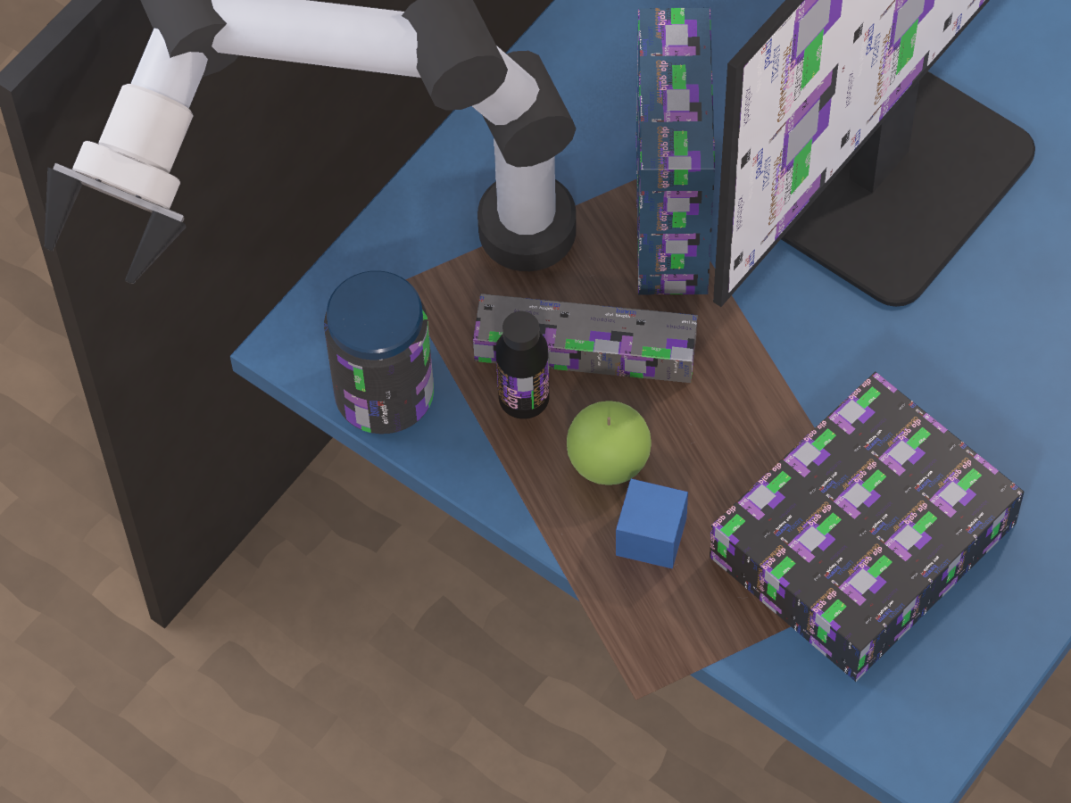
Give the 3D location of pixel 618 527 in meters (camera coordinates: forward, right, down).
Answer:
(2.554, 0.068, 0.102)

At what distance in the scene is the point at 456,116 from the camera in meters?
2.81

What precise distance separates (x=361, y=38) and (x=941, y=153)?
1.911 ft

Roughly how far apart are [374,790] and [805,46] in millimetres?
1251

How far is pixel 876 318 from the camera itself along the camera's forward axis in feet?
8.86

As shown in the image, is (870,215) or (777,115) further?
(870,215)

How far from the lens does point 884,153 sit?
2710 millimetres

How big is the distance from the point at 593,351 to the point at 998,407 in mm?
344

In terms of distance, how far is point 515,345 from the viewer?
101.02 inches

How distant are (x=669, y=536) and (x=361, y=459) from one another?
102.1cm

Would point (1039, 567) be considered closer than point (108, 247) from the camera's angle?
Yes

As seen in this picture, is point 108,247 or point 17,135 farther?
point 108,247

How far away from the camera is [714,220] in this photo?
2.75 metres

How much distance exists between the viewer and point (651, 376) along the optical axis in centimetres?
267.2

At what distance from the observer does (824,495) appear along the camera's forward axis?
2.55 m

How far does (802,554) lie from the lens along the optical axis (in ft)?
8.29

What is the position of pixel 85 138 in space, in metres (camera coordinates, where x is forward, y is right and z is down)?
(2.680, -0.383, -0.223)

